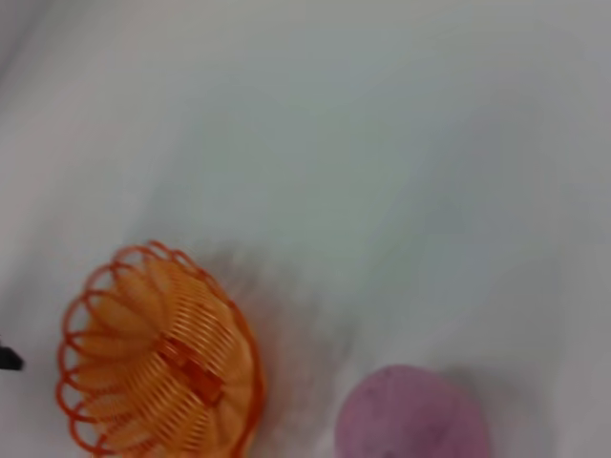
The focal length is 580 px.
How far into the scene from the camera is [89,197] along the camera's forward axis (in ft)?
1.68

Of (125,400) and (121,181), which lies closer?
(125,400)

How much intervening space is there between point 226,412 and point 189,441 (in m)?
0.03

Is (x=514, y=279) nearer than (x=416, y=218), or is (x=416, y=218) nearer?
(x=514, y=279)

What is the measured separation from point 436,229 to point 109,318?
226 millimetres

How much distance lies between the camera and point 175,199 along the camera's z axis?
17.57 inches

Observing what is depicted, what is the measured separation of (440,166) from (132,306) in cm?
22.2

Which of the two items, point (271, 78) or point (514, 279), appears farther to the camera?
point (271, 78)

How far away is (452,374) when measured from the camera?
277mm

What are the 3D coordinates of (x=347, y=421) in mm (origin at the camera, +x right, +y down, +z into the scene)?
(15, 84, 255)

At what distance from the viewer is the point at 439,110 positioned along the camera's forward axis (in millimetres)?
346

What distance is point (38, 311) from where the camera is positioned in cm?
48.1

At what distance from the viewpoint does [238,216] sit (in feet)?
1.32

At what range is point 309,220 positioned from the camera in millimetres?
365

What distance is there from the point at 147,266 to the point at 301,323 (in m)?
0.12

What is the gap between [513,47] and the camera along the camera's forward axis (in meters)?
0.34

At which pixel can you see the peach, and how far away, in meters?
(411, 421), 0.233 meters

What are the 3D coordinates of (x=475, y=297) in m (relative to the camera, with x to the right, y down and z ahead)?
(0.081, 0.033, 0.286)

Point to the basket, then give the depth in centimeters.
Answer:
(157, 359), 37.3 centimeters
